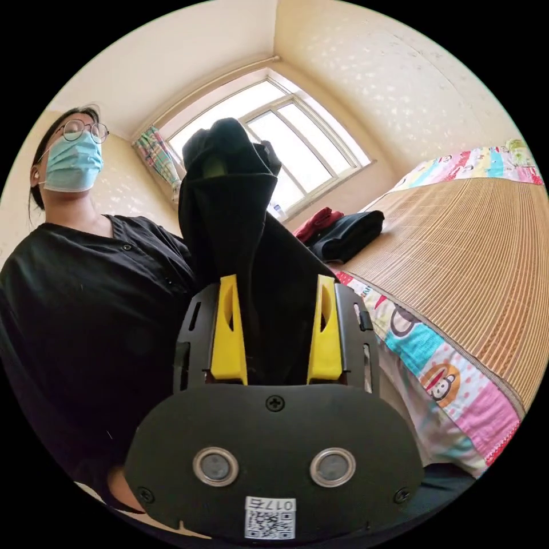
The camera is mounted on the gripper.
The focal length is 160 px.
At what distance from the camera does the spot at pixel x=396, y=217 appear? Round it.
Answer: Approximately 0.9 metres.
At what distance from the camera does the spot at pixel x=385, y=187 appear? Round it.
Answer: Approximately 1.6 metres.
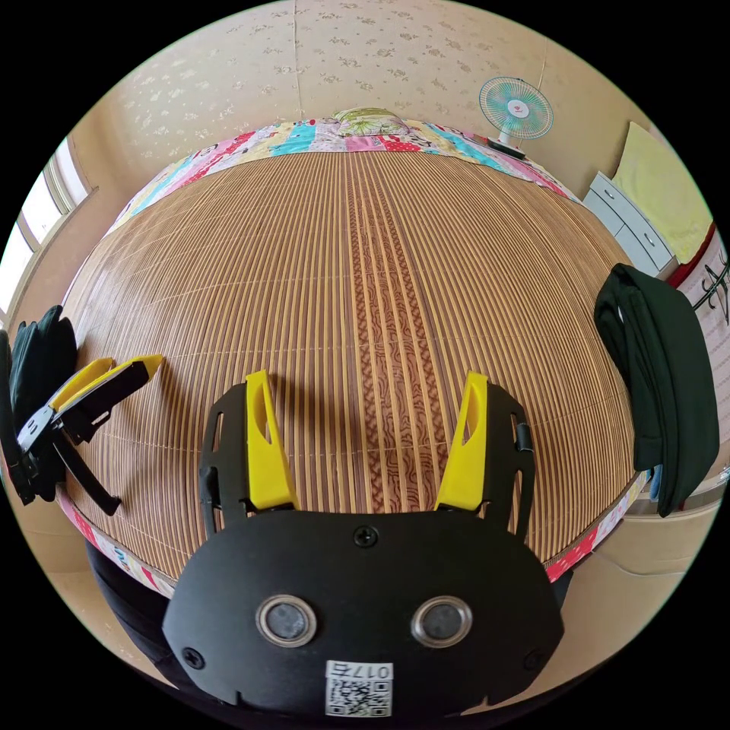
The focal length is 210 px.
At what distance from the camera does the spot at pixel x=217, y=340 appear? Round it.
Answer: Approximately 0.2 metres.
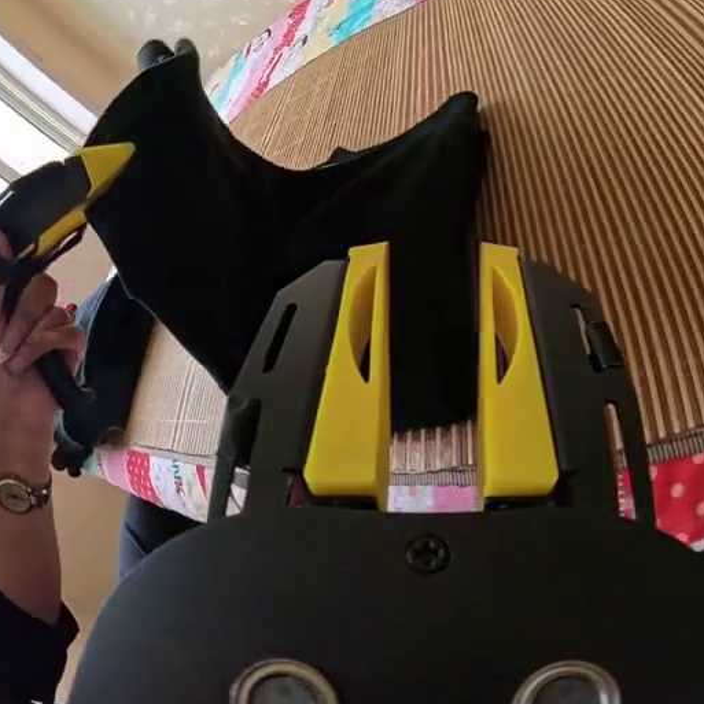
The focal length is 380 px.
At what distance from the camera does the spot at pixel x=561, y=84 appear? Round it.
Answer: Approximately 0.3 metres.
